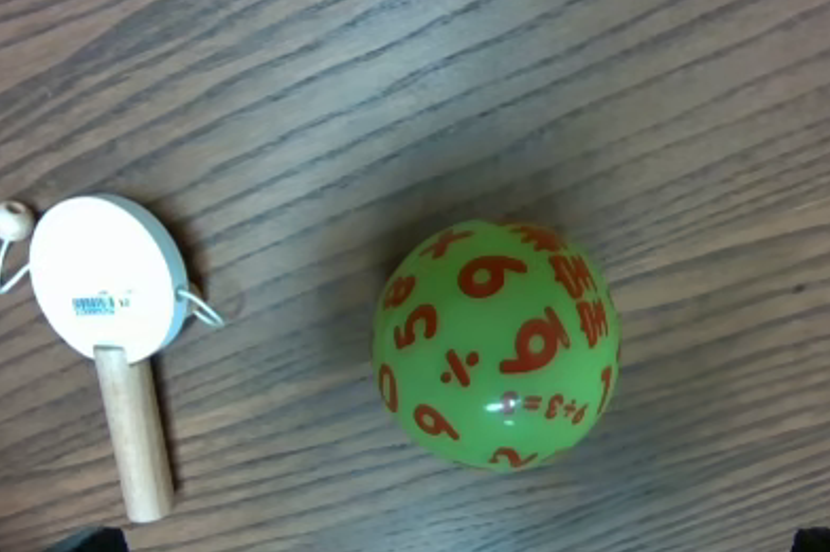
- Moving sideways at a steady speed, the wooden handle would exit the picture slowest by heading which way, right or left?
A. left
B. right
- B.
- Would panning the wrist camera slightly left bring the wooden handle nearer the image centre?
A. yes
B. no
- A.
